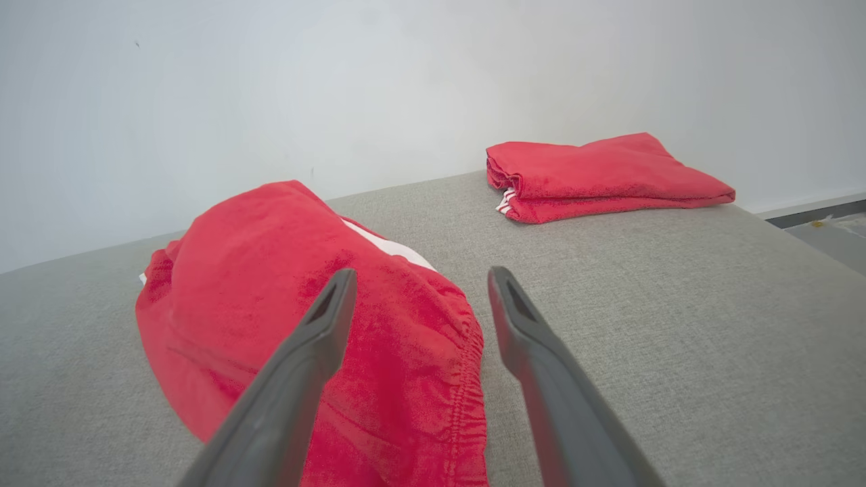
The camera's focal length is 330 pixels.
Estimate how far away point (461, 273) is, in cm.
25.4
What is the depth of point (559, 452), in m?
0.061
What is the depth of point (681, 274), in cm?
22.9
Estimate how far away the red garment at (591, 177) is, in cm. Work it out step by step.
Real span ≈ 20.3 cm
Endpoints: (492, 184), (698, 171)
Apparent span = √((698 − 492)² + (184 − 171)²) = 206 px
Depth = focal length × real span ÷ apparent span = 330 × 20.3 ÷ 206 = 32.5 cm
